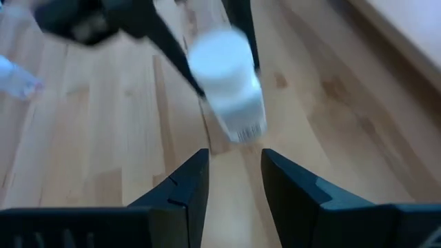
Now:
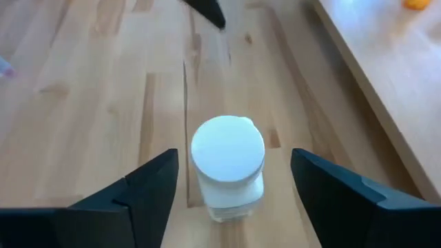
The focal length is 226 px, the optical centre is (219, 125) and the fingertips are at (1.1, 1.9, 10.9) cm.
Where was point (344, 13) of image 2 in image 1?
out of view
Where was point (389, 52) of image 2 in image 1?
out of view
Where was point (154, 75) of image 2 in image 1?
[159, 56]
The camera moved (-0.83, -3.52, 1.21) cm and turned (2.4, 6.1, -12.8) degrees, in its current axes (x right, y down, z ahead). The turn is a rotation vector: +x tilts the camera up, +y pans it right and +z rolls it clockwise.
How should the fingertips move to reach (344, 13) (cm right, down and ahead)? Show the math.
Same point in image 1: out of view, so can't triangulate
Estimated depth ≈ 23.2 cm
Right of the camera ≈ 13.0 cm
Down from the camera ≈ -11.7 cm
From the fingertips = (right, down, depth) - fingertips = (13.0, -11.7, 23.2) - (1.1, 1.9, 10.9) = (11.9, -13.6, 12.3) cm
Is that point where the fingertips would close? no
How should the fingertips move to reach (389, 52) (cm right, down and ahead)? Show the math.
Same point in image 1: out of view, so can't triangulate
Estimated depth ≈ 19.8 cm
Right of the camera ≈ 15.1 cm
Down from the camera ≈ -6.5 cm
From the fingertips = (right, down, depth) - fingertips = (15.1, -6.5, 19.8) - (1.1, 1.9, 10.9) = (14.0, -8.4, 8.9) cm
Is that point where the fingertips would close? no
